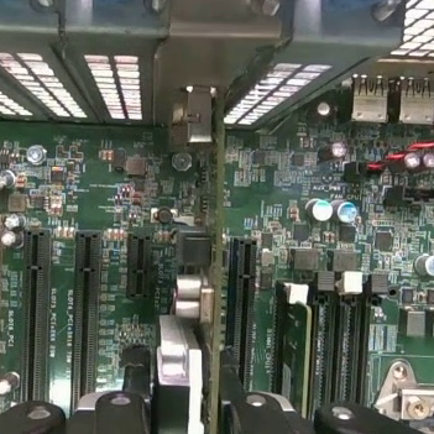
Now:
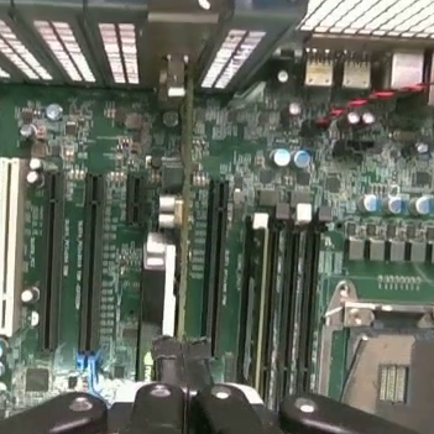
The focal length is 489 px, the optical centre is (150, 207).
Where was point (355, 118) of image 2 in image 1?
[415, 160]
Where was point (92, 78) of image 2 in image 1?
[82, 114]
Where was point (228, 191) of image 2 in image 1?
[254, 252]
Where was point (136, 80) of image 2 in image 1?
[138, 116]
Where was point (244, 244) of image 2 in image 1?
[274, 316]
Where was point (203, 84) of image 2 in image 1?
[225, 120]
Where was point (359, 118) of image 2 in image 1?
[419, 160]
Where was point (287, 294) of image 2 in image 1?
[329, 378]
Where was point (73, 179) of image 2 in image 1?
[61, 238]
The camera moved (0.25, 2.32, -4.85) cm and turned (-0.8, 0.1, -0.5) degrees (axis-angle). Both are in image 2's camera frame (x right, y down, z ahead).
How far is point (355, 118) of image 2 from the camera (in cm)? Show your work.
Match in image 1: (415, 160)
Lens distortion: small
Without the rotation = (415, 160) rotated by (0.8, -0.1, 0.5) degrees = (415, 155)
Shift in x = 415 - 355 = 60 px
Pixels from centre = 415 - 150 = 265 px
Depth = (focal length * move right - pixels from centre * move ahead) / shift = (489 * 0.25 - 265 * (-4.85)) / 60 = (122.25 - (-1285.25)) / 60 = 1407.5 / 60 = 23.5 cm
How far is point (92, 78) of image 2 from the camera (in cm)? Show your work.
Match in image 1: (82, 114)
Lens distortion: small
Without the rotation = (82, 114) rotated by (0.8, -0.1, 0.5) degrees = (82, 106)
Shift in y = 106 - 78 = 28 px
Pixels from centre = 106 - 207 = -101 px
Depth = (focal length * move down - pixels from centre * move ahead) / shift = (489 * 2.32 - (-101) * (-4.85)) / 28 = (1134.48 - 489.85) / 28 = 644.63 / 28 = 23.0 cm
